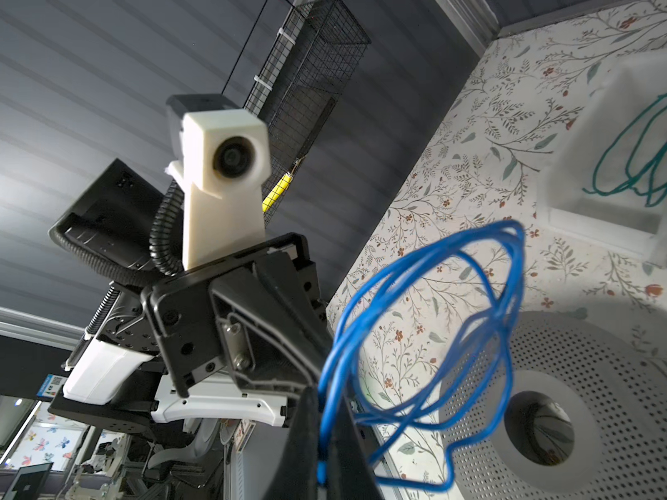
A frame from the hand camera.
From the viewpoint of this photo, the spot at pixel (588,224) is 311 mm away.
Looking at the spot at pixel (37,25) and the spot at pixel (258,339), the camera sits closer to the spot at pixel (258,339).
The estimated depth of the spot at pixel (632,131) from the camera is 328 mm.
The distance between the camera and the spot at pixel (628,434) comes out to 220 mm.
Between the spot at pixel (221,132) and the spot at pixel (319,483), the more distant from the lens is the spot at pixel (221,132).
